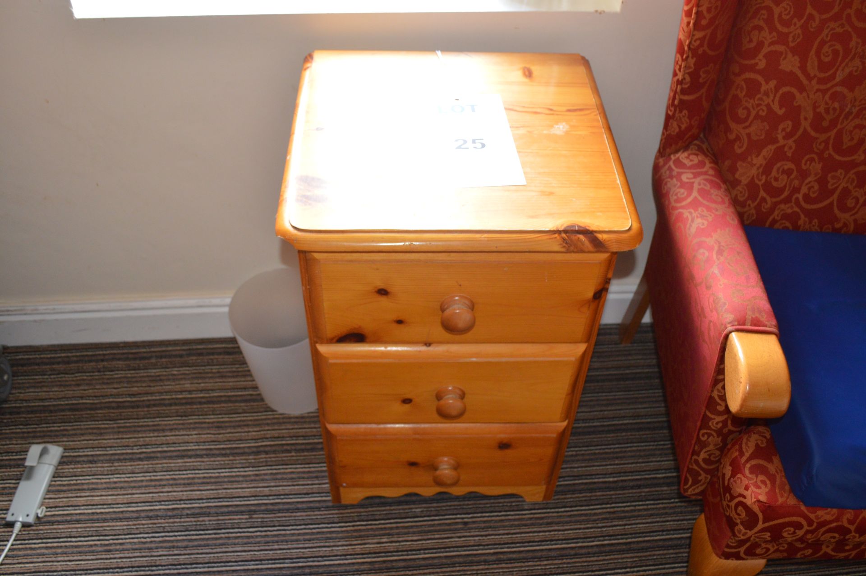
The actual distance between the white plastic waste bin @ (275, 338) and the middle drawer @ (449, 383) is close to 0.54 m.
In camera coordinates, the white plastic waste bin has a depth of 1.86 m.
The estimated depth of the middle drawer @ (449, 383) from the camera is 1.43 m.
